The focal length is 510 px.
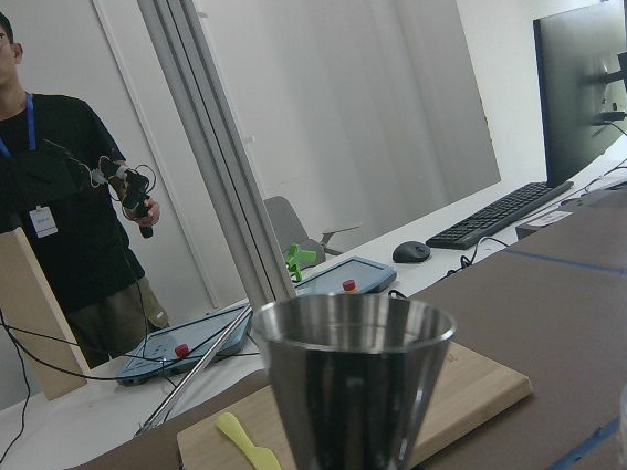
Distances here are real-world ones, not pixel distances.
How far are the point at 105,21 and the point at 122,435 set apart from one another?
6.650ft

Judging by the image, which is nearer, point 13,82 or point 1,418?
point 1,418

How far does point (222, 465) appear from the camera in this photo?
0.524m

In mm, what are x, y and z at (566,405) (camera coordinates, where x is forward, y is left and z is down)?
(469, -230, 155)

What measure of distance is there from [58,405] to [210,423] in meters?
0.720

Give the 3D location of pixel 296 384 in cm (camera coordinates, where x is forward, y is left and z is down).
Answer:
(17.8, 0.6, 5.2)

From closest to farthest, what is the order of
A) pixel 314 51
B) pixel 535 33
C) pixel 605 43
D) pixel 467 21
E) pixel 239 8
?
pixel 535 33 < pixel 605 43 < pixel 467 21 < pixel 239 8 < pixel 314 51

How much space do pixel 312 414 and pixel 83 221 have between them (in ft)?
5.025

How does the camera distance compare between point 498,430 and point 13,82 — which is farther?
point 13,82

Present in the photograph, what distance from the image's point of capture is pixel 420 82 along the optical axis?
254.6cm

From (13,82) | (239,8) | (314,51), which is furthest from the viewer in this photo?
(314,51)

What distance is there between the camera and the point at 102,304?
1551 mm

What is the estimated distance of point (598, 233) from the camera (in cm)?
80.2

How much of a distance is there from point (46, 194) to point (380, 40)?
1.838m

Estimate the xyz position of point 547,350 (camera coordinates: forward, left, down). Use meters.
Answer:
(0.559, -0.253, 0.124)

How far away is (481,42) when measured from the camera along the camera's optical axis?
7.518 ft

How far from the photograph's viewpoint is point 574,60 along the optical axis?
99.2 cm

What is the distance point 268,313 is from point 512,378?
14.78 inches

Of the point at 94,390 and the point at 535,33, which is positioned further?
the point at 94,390

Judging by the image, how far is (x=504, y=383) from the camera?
19.65 inches

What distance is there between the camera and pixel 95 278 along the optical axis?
1.545m

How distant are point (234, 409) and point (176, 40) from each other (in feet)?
1.485

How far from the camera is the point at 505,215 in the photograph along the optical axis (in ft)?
4.264
